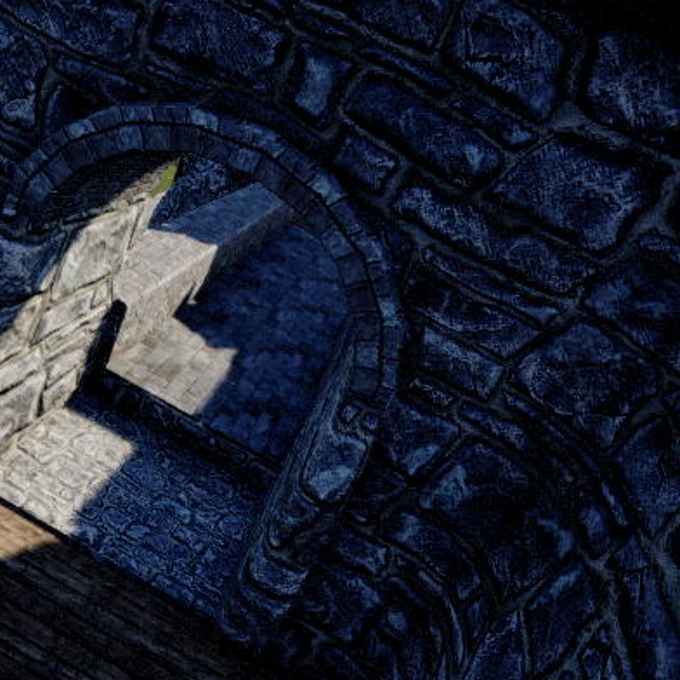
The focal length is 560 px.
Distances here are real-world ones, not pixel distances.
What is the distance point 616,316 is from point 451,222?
47.7 inches

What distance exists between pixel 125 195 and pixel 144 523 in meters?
3.54

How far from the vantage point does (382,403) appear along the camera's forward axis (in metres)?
4.20

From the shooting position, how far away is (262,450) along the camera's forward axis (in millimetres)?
7256

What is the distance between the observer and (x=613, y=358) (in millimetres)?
3856

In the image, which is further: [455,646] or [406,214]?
[455,646]

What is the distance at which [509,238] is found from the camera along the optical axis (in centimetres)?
369

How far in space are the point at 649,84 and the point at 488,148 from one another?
886 mm

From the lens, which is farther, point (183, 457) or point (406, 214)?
point (183, 457)

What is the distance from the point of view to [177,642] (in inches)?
202

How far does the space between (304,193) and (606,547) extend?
2807mm

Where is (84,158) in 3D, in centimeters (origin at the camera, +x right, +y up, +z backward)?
(-186, 132, -378)

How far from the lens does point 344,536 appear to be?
4.85 metres

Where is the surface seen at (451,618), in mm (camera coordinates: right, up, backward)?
(850, -2181, -4615)

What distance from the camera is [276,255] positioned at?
13.4 meters

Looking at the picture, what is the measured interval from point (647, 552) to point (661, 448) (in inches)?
24.6

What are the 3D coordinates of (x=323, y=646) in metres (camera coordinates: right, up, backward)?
(-0.19, -2.88, -5.40)

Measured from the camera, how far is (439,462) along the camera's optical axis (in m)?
4.42

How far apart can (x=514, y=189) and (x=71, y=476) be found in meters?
5.35

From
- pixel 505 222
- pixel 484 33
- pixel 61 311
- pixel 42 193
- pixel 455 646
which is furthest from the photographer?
pixel 61 311

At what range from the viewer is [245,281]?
446 inches

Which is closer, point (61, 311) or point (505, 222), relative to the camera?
point (505, 222)

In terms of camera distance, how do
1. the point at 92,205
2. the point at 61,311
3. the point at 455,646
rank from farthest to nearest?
1. the point at 61,311
2. the point at 92,205
3. the point at 455,646
